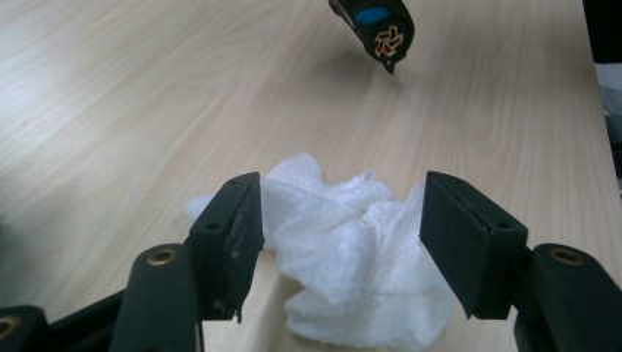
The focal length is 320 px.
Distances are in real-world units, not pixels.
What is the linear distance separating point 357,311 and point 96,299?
0.103m

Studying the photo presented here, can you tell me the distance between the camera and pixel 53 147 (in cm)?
16.6

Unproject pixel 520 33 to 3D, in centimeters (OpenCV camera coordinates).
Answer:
(17.3, -11.9, 26.2)

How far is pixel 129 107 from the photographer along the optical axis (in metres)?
0.185

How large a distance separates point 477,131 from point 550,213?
0.196 feet

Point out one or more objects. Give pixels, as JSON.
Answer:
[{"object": "crumpled white wipe", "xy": [345, 257]}]

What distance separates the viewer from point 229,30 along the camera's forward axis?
0.237 metres

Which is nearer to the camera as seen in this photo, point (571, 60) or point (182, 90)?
point (182, 90)

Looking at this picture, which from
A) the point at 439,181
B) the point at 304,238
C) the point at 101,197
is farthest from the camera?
the point at 101,197

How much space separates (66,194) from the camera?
151 mm

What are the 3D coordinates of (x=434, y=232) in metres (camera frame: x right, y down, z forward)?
(0.035, 0.016, 0.090)

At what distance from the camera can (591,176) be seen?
17.8 cm

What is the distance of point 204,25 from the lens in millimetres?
238

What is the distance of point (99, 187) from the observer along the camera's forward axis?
154mm

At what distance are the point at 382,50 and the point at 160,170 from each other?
0.142m

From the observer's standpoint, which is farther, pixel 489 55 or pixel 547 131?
pixel 489 55

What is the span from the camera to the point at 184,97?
0.193 m

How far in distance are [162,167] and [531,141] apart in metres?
0.212
